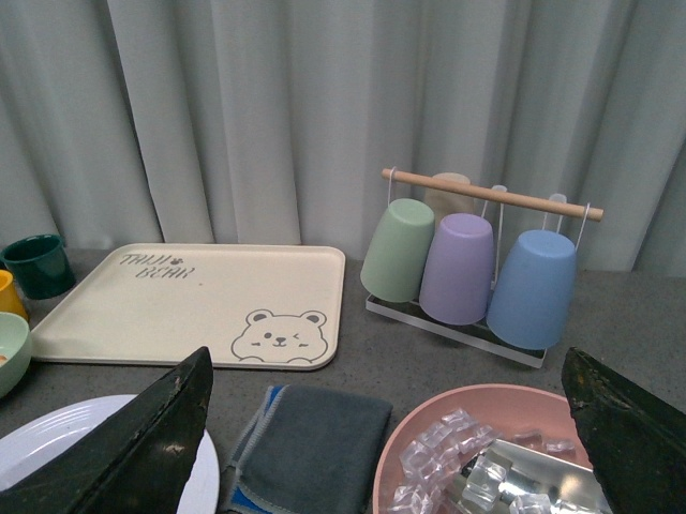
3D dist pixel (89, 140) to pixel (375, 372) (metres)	0.523
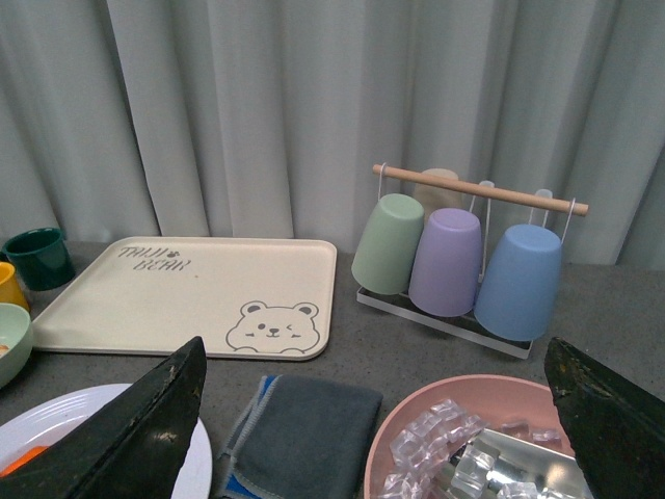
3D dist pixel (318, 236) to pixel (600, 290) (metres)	0.443
